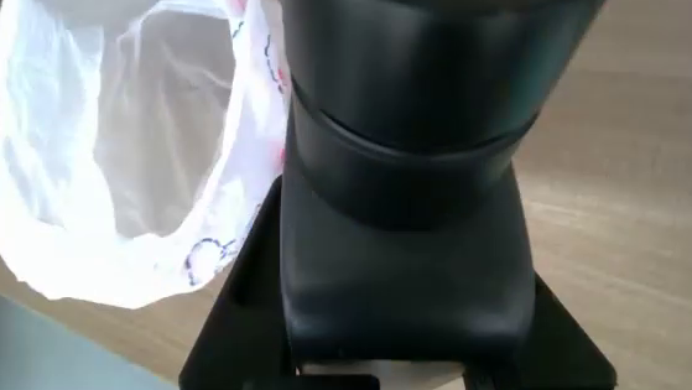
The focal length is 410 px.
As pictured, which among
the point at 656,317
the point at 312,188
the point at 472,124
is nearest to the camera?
the point at 472,124

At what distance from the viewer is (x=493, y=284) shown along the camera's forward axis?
68 millimetres

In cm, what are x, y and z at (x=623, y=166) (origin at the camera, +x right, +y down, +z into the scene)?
(21.3, -2.2, 31.6)

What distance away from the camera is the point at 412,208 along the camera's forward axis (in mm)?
65

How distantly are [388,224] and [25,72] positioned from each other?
0.381 meters

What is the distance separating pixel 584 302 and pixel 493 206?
28.8cm

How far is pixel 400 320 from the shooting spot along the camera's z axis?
0.215 feet

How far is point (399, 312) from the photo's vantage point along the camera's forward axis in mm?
65

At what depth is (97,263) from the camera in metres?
0.294

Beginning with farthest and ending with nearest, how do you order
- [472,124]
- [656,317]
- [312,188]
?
1. [656,317]
2. [312,188]
3. [472,124]

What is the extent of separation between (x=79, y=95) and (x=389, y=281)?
417 mm

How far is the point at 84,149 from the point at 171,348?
208 mm

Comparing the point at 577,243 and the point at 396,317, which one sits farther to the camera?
the point at 577,243

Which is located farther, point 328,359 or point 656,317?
point 656,317

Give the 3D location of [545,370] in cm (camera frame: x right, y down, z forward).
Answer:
(3.5, 3.1, 7.1)

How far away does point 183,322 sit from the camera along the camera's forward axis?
37.5 cm

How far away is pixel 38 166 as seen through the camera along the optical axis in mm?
324

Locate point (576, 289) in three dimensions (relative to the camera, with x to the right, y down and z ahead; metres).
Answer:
(0.174, 0.071, 0.309)

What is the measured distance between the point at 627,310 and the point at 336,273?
12.52 inches

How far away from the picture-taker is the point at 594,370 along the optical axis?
0.072m

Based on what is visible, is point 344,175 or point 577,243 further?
point 577,243

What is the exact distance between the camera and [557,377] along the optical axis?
0.070 m

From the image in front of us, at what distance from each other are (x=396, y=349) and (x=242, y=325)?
0.097ft
